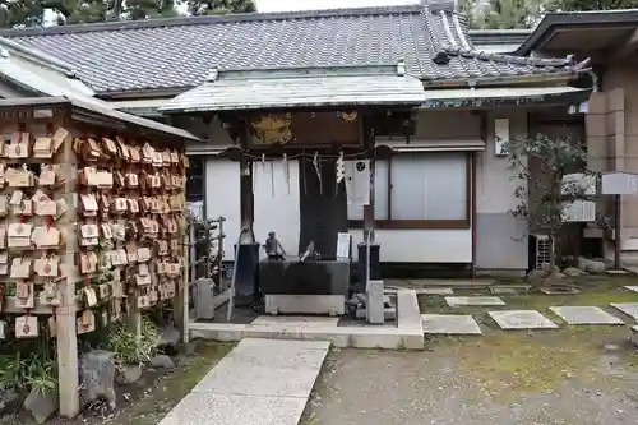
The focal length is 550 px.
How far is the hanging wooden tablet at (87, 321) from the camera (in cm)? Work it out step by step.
Opposite edges: (86, 310), (86, 332)
Physical size ≈ 16.2 cm
Size in pixels = 332 - 310 = 22 px
Distance = focal length * physical size / size in pixels = 550 * 16.2 / 22 = 405.0 cm
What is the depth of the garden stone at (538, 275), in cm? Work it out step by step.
Opposite edges: (526, 275), (547, 271)
Physical size ≈ 36.6 cm
Size in pixels = sqrt((547 - 526)^2 + (275 - 271)^2) = 21 px
Distance = focal length * physical size / size in pixels = 550 * 36.6 / 21 = 958.6 cm
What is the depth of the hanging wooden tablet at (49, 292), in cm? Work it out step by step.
Opposite edges: (50, 281), (50, 305)
Physical size ≈ 16.3 cm
Size in pixels = 305 - 281 = 24 px
Distance = focal length * physical size / size in pixels = 550 * 16.3 / 24 = 373.5 cm
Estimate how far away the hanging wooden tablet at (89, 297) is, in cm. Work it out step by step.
Opposite edges: (87, 286), (93, 306)
Physical size ≈ 15.2 cm
Size in pixels = sqrt((93 - 87)^2 + (306 - 286)^2) = 21 px
Distance = focal length * physical size / size in pixels = 550 * 15.2 / 21 = 398.1 cm
